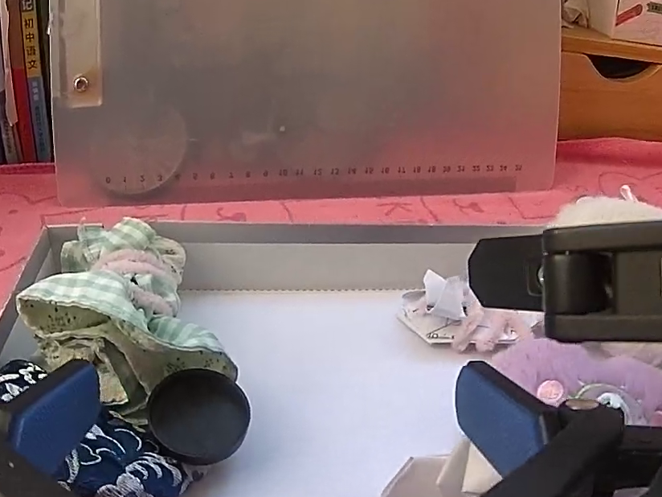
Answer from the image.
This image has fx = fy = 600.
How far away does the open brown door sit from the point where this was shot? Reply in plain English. I can't see the open brown door here.
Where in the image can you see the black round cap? (199, 417)
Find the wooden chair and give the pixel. I'd need a view that shows the wooden chair, and this one doesn't.
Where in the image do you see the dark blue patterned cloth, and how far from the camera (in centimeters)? (120, 467), 15.6 cm
